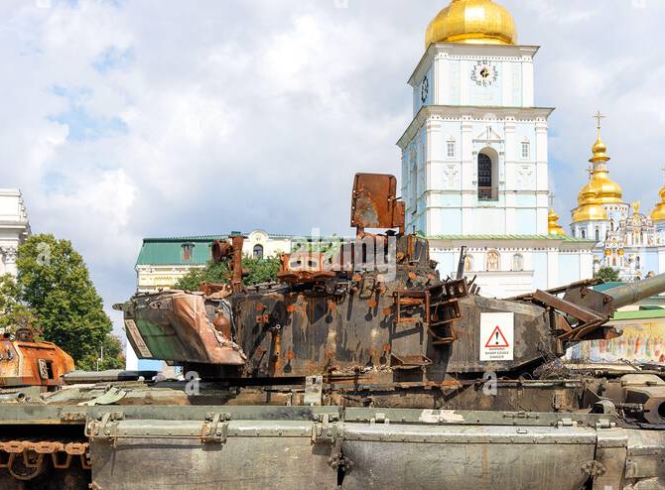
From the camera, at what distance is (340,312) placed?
7.05 m

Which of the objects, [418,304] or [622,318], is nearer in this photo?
[418,304]

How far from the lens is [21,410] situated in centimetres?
596

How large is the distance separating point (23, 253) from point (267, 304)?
38005 mm

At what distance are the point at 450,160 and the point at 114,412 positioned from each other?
167ft

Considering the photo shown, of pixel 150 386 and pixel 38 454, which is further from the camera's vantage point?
pixel 150 386

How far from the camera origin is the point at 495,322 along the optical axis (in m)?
7.21

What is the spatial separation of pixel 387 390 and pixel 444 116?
50.2 meters

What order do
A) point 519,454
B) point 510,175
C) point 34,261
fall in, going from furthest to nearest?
point 510,175
point 34,261
point 519,454

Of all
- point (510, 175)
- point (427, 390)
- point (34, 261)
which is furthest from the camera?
point (510, 175)

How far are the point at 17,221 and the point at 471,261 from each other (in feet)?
137

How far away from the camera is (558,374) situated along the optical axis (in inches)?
308

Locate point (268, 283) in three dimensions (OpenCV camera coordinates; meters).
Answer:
(-0.68, 0.42, 7.60)

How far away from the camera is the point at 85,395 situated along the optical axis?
688cm

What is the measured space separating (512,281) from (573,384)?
48.1 meters

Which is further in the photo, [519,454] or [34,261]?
[34,261]

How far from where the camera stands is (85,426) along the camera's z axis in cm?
593

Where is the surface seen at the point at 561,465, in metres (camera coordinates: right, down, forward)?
(1.91, 1.84, 5.78)

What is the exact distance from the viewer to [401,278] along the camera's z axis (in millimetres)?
7380

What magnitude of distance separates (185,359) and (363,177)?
2680 mm

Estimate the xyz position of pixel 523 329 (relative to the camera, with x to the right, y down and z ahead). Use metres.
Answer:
(2.00, 0.89, 7.36)

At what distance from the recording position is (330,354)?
7.02 metres

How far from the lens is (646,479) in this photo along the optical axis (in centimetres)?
582
